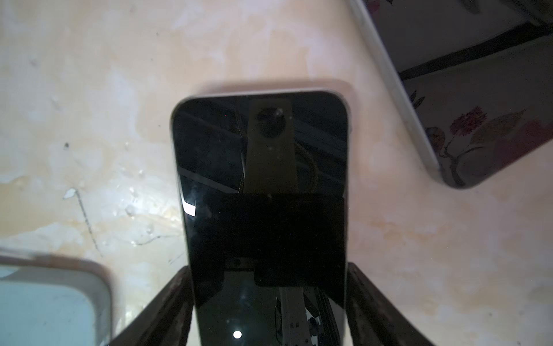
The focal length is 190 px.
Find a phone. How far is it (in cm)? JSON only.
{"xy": [260, 179], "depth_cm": 8.0}
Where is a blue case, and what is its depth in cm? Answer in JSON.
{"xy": [50, 299], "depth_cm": 10.0}
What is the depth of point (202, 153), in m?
0.08
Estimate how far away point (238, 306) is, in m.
0.09
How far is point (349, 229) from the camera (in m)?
0.09
